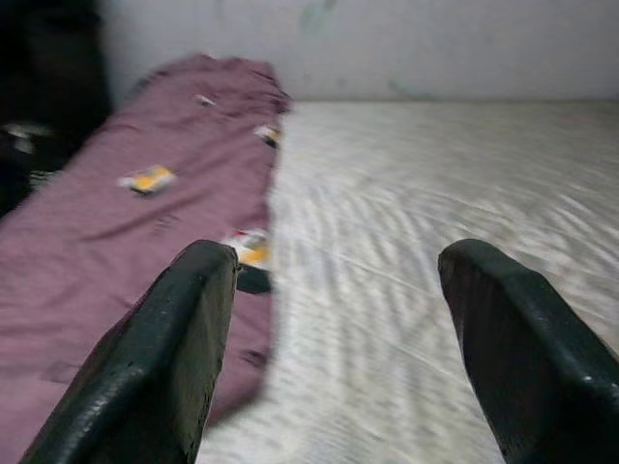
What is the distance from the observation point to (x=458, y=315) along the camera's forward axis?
9.5 centimetres

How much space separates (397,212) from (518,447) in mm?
611

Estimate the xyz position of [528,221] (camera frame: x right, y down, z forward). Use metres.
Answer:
(0.358, -0.009, 0.641)

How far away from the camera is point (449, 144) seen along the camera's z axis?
96.7 centimetres

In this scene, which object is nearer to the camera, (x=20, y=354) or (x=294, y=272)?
(x=20, y=354)

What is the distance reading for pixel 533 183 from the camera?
0.777m

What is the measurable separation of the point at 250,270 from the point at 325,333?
0.417ft

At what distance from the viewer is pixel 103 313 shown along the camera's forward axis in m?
0.419

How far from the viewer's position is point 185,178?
72.2cm

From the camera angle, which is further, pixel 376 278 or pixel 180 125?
pixel 180 125

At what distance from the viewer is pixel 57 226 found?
1.930 ft

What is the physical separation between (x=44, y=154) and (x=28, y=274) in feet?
2.249

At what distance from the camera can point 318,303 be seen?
1.545 ft

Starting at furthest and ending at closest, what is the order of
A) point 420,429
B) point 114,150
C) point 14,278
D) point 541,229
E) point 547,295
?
point 114,150, point 541,229, point 14,278, point 420,429, point 547,295

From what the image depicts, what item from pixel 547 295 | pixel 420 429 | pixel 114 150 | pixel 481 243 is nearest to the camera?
pixel 547 295

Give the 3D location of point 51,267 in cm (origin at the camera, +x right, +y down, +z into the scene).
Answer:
(-32.7, 5.1, 49.6)

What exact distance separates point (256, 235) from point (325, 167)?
12.78 inches

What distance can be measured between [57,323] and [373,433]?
1.100 feet

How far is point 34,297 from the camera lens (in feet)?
1.466

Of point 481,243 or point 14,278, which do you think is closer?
point 481,243

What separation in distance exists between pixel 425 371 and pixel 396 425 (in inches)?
2.71

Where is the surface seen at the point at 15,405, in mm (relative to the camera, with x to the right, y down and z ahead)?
(-209, 126, 279)

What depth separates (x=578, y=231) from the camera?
0.618 metres
